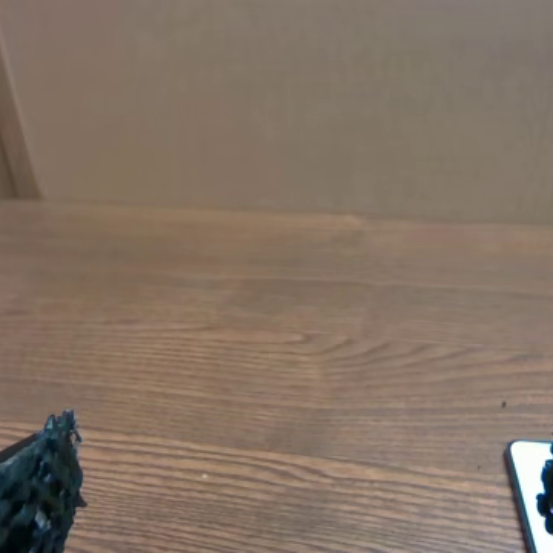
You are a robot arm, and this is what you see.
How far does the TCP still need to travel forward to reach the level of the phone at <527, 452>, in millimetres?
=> 150mm.
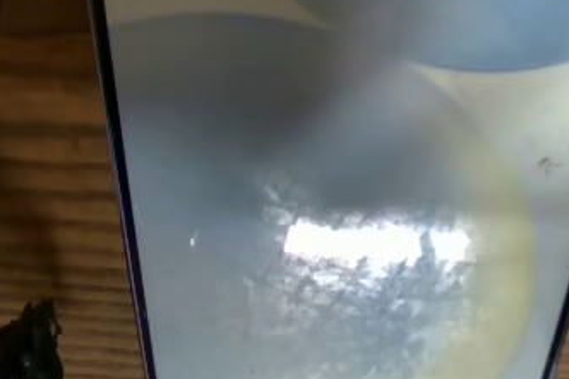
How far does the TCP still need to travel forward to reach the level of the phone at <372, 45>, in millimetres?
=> 11mm.
